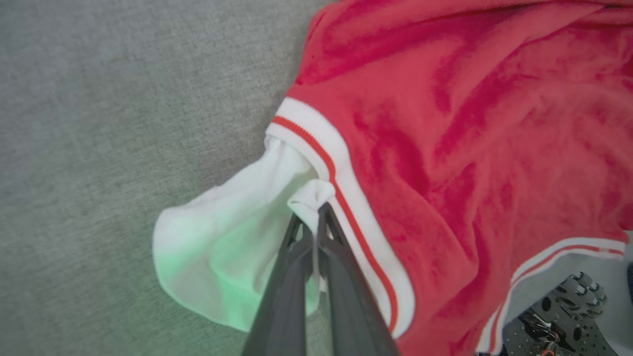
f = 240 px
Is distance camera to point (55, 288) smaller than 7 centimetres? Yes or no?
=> No.
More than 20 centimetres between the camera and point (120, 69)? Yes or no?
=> No.
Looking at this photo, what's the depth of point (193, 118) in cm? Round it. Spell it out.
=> Eleven centimetres.
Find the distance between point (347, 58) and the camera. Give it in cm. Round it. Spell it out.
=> Thirteen centimetres.
